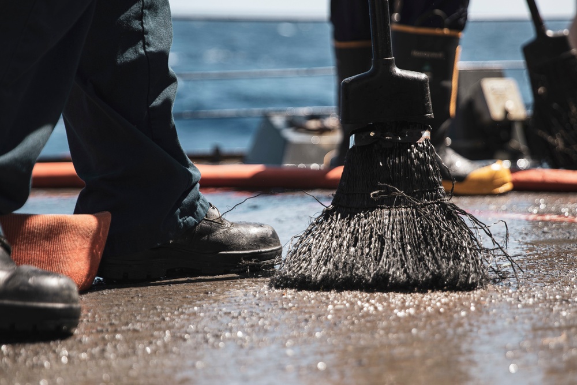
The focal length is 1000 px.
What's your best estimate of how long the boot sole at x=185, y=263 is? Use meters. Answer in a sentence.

From one end to the other, the boot sole at x=185, y=263 is roughly 0.28 m.

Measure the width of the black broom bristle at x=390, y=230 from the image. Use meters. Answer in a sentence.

Side to side, the width of the black broom bristle at x=390, y=230 is about 0.28 m.

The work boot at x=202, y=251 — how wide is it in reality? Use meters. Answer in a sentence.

The work boot at x=202, y=251 is roughly 0.11 m across.

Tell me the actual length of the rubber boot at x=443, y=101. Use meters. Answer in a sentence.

From one end to the other, the rubber boot at x=443, y=101 is roughly 0.40 m.

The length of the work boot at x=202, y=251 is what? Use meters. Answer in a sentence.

The span of the work boot at x=202, y=251 along its longest direction is 0.29 m.

